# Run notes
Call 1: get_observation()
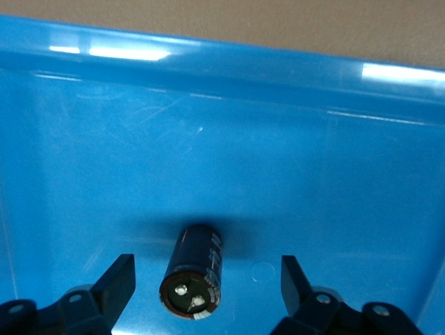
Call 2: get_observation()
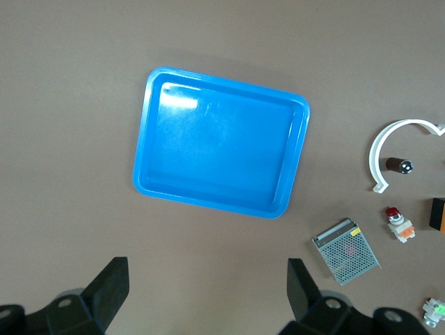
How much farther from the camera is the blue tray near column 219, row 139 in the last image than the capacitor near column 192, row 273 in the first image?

45.1 cm.

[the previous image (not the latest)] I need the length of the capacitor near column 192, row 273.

About 5.2 cm.

